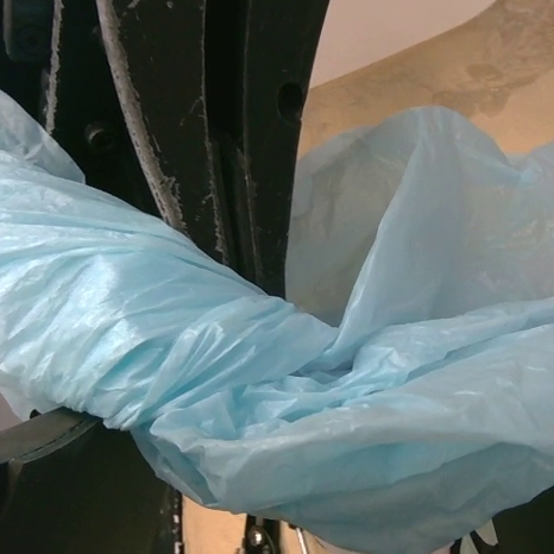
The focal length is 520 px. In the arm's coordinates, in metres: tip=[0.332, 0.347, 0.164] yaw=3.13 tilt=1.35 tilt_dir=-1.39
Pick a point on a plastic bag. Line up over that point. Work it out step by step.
Plastic bag: pixel (385, 452)
Going straight down, the gripper lands at: (323, 367)
Offset right in the picture ≈ 0.045 m
Offset up in the picture ≈ -0.031 m
Picture right, in the arm's axes = (cos(yaw), sin(yaw)) = (cos(3.13), sin(3.13)) = (-1.000, 0.012)
Picture up, in the arm's axes = (-sin(yaw), cos(yaw)) = (-0.012, -1.000)
Move = offset right × picture right + offset up × picture up = 0.045 × (-1.000, 0.012) + (-0.031) × (-0.012, -1.000) = (-0.045, 0.032) m
Target = tip + move = (0.332, 0.347) + (-0.045, 0.032) = (0.287, 0.379) m
Length of the move = √((-0.045)² + 0.032²) = 0.055 m
Lined up already (within 0.02 m)? 0.055 ≥ 0.02, so no
